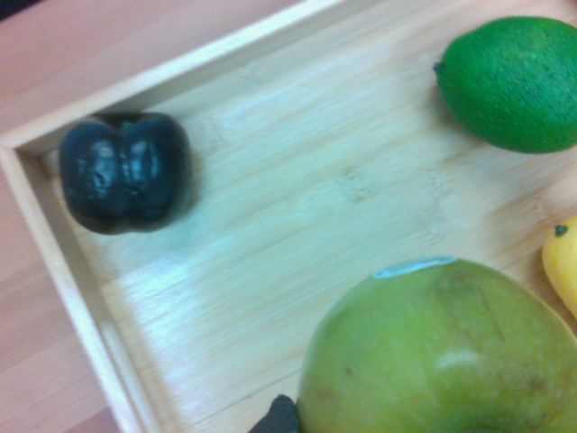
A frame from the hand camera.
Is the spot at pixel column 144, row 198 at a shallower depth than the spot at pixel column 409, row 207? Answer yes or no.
yes
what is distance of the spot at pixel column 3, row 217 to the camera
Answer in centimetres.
27.3
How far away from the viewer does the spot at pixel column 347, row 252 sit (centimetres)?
28.9
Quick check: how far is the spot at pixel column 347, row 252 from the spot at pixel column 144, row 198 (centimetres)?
11.0
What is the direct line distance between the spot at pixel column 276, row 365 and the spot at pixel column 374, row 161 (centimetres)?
11.8
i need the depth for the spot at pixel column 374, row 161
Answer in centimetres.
29.1
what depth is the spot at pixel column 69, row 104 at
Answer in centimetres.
28.0
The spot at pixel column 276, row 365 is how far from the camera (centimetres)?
27.9
